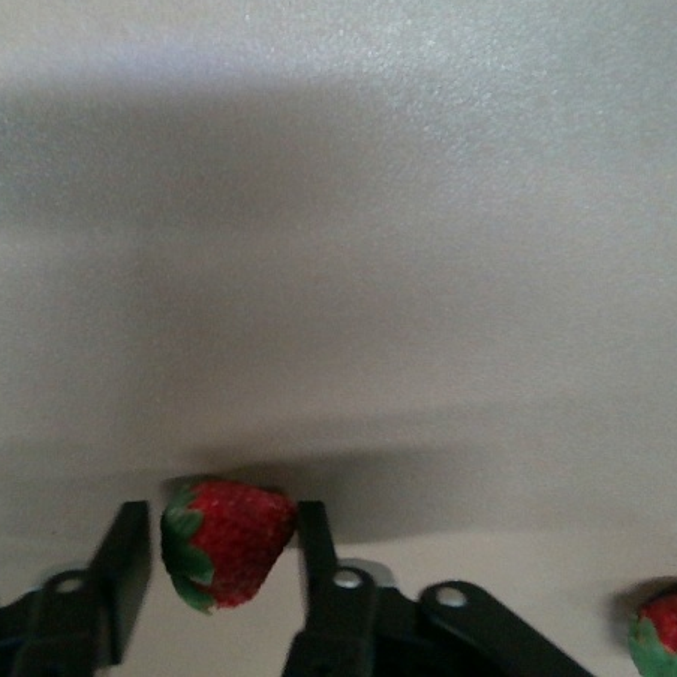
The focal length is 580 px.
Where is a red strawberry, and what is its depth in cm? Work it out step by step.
Position in the image: (228, 530)
Edges: (182, 597), (251, 486)
Size in the image = sqrt((251 - 182)^2 + (597 - 486)^2) = 131 px
Real size ≈ 3.2 cm
Distance = focal length * real size / size in the image = 580 * 3.2 / 131 = 14.2 cm
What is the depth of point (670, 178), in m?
0.127
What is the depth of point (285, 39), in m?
0.121
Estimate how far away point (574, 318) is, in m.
0.139
